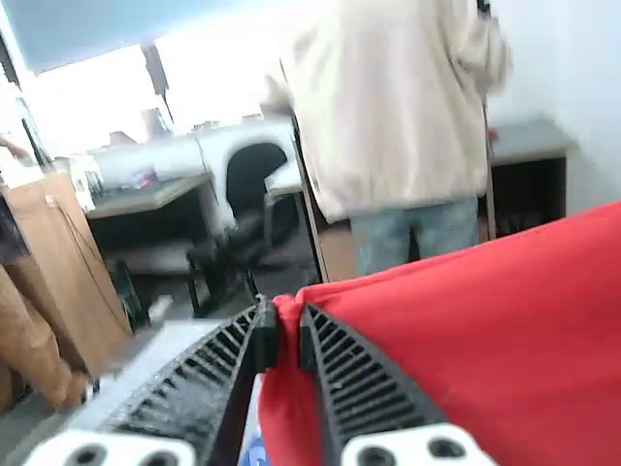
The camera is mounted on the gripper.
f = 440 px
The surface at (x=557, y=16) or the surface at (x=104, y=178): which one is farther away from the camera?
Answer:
The more distant is the surface at (x=104, y=178).
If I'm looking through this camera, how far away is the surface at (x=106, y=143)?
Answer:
2.51 m, roughly.
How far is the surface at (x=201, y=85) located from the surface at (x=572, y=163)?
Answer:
Roughly 1.73 m in a straight line.
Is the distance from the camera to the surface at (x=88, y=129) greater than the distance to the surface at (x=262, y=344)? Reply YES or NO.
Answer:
YES
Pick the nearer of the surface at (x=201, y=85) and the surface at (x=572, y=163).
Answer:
Looks like the surface at (x=572, y=163).
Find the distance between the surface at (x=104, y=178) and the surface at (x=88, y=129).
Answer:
Around 0.28 m, point to point.
